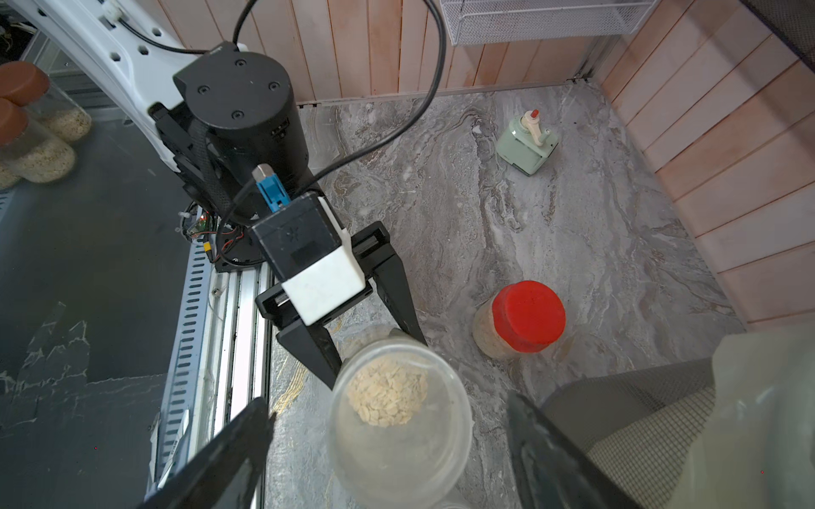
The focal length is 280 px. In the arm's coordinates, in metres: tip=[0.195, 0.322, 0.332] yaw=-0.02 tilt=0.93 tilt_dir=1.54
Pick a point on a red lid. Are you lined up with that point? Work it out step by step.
Red lid: pixel (527, 308)
Spot straight below the gripper: (390, 406)
Offset right in the image ≈ 0.145 m
Offset up in the image ≈ 0.088 m
Image right, in the arm's axes = (cos(yaw), sin(yaw)) = (cos(-0.02), sin(-0.02)) = (1.000, -0.020)
Image up, in the arm's axes = (-sin(yaw), cos(yaw)) = (0.020, 1.000)
Move = offset right × image right + offset up × image up = 0.145 × (1.000, -0.020) + 0.088 × (0.020, 1.000) = (0.147, 0.085) m
Target = tip + move = (0.195, 0.322) + (0.147, 0.085) = (0.342, 0.407) m
Length of the move = √(0.147² + 0.085²) = 0.170 m
Lined up (within 0.02 m)? 0.170 ≥ 0.02, so no
